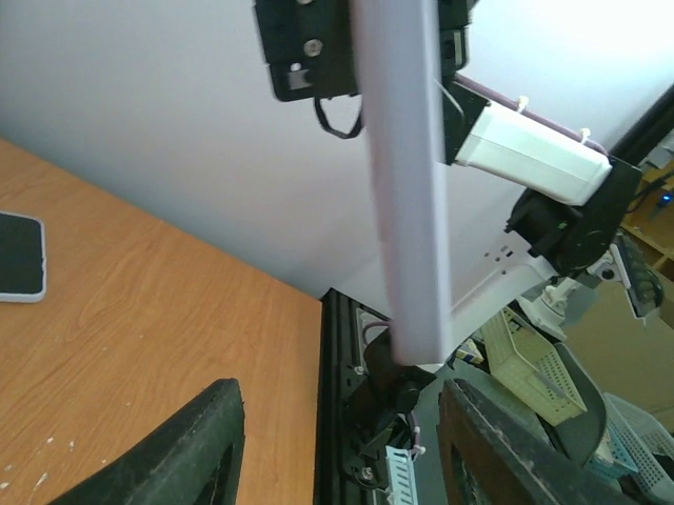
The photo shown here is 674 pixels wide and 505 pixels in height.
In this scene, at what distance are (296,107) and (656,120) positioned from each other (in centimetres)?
59.8

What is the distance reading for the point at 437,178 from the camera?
84 millimetres

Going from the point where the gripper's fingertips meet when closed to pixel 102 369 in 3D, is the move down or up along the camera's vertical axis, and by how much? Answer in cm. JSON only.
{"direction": "down", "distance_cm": 9.1}

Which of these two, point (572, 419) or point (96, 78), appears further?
point (572, 419)

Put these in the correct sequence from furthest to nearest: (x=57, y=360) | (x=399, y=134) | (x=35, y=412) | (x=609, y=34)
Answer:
(x=609, y=34) → (x=57, y=360) → (x=35, y=412) → (x=399, y=134)

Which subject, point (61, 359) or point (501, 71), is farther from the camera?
point (501, 71)

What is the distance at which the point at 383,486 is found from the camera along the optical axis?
52.0cm

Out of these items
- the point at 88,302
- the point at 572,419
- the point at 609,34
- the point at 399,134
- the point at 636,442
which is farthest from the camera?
the point at 636,442

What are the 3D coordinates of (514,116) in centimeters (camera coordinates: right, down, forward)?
(14.7, -11.1, 33.2)

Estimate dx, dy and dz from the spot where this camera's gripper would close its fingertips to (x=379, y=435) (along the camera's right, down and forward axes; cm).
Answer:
(6.1, 21.1, 46.0)

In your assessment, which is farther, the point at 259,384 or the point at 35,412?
the point at 259,384

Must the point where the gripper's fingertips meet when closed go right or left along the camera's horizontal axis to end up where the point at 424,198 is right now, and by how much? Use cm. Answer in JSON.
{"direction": "right", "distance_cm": 1.7}

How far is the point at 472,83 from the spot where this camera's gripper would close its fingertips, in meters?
0.312

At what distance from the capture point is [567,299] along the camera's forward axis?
1.364 meters

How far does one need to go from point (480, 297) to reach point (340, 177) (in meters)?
0.369

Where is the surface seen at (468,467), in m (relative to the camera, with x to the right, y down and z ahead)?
(0.025, 0.041, 0.077)

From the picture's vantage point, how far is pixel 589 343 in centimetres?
251.5

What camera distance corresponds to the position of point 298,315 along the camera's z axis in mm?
727

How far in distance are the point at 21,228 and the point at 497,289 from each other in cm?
58.8

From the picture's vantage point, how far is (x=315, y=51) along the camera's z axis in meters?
0.185

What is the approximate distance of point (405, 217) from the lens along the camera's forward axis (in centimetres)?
8.6

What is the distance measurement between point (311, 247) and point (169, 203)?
28.0 centimetres

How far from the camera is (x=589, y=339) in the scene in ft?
8.218

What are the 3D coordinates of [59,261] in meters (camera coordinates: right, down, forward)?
(-0.353, 0.010, 0.525)

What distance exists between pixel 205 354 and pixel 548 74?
67.6 cm

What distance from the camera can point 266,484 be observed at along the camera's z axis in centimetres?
44.2

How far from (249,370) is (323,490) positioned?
0.580 feet
